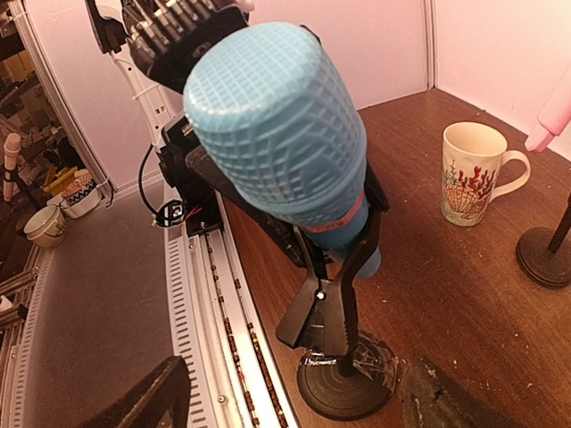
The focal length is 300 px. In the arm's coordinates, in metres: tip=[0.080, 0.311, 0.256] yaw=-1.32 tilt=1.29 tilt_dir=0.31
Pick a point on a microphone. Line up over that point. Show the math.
Microphone: at (270, 111)
Going straight down, the gripper lands: below the picture
Offset right in the picture ≈ 0.010 m
Offset up in the picture ≈ 0.031 m
Picture right, in the arm's axes = (cos(yaw), sin(yaw)) = (cos(-1.32), sin(-1.32)) = (0.248, -0.969)
Picture up, in the arm's axes = (-sin(yaw), cos(yaw)) = (0.969, 0.248)
Move = offset right × picture right + offset up × picture up = 0.010 × (0.248, -0.969) + 0.031 × (0.969, 0.248) = (0.033, -0.002) m
New position = tip + move = (0.080, 0.311) + (0.033, -0.002) = (0.113, 0.309) m
Distance to move = √(0.033² + (-0.002)²) = 0.033 m
Lined up already (within 0.02 m)? 0.033 ≥ 0.02, so no
